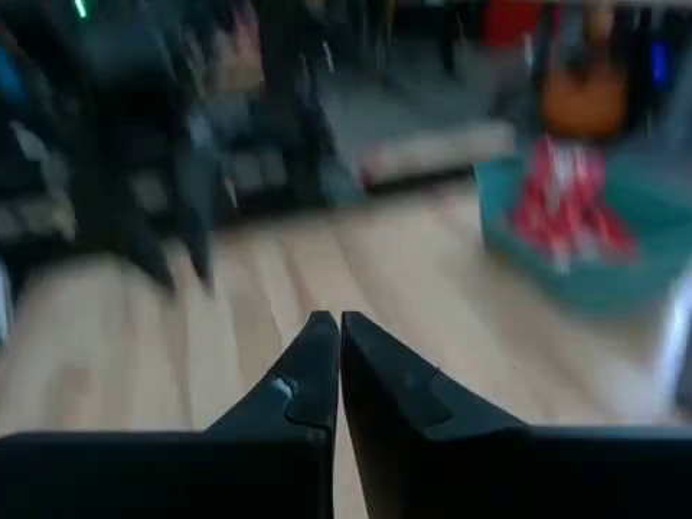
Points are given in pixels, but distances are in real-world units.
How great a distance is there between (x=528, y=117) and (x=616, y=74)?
1.658 feet

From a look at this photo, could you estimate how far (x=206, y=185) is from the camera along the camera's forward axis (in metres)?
0.261

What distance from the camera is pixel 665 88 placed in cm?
265.2

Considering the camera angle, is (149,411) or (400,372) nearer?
(400,372)

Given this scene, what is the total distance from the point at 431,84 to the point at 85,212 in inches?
146.70

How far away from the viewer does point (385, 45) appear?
379.3 cm

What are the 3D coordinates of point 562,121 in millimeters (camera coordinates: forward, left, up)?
(2839, -1250, 799)

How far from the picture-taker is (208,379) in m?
0.390

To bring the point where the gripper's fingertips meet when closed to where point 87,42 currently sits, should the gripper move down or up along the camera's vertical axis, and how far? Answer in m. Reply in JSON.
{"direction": "up", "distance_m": 0.124}

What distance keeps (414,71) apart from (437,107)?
834mm

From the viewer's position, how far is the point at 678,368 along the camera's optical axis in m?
0.387

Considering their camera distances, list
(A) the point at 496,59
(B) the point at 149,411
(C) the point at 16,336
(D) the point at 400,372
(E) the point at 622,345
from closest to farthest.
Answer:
(D) the point at 400,372 → (B) the point at 149,411 → (E) the point at 622,345 → (C) the point at 16,336 → (A) the point at 496,59

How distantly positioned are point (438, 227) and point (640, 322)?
227mm

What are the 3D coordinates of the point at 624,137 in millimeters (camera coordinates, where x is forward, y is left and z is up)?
(2816, -1580, 694)

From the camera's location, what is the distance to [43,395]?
1.234 feet

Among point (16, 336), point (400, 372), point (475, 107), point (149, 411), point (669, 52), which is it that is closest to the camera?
point (400, 372)

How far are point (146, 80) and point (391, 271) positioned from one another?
12.88 inches

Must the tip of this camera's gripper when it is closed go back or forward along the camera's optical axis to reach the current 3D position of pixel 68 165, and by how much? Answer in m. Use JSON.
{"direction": "forward", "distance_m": 0.127}

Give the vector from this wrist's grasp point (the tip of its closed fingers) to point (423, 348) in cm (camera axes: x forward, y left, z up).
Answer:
(30.5, -6.5, -5.8)

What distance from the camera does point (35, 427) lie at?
34.9 centimetres

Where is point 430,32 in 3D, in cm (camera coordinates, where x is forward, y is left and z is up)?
(383.1, -66.8, 182.2)

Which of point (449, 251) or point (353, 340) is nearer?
point (353, 340)

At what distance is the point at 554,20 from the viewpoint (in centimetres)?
294.8

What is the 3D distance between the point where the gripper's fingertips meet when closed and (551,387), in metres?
0.319

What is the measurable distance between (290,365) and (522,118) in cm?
328.1

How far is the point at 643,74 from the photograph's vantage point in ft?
8.928

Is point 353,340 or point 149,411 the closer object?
point 353,340
